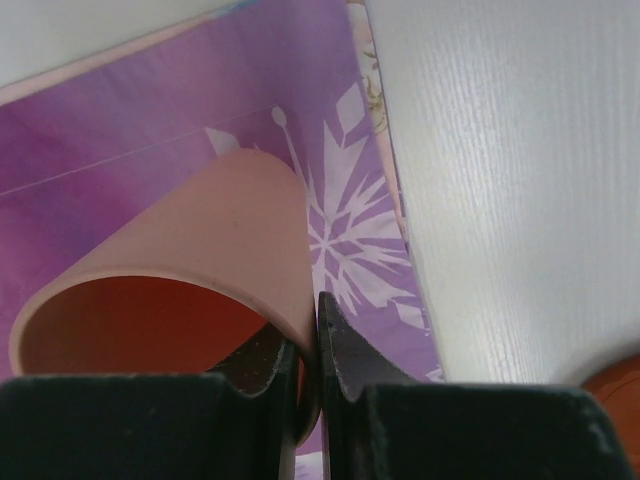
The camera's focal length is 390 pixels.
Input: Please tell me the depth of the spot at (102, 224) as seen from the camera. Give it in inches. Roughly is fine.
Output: I'd say 10 in.
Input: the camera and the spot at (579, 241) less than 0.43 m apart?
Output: Yes
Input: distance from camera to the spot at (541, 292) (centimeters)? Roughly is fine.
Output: It's 26 cm away.
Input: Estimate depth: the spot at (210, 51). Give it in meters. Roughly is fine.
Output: Looks like 0.21 m.
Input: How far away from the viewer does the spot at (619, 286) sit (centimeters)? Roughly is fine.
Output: Its depth is about 25 cm.
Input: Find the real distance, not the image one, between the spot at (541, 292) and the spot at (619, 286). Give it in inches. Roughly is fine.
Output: 2 in or so.
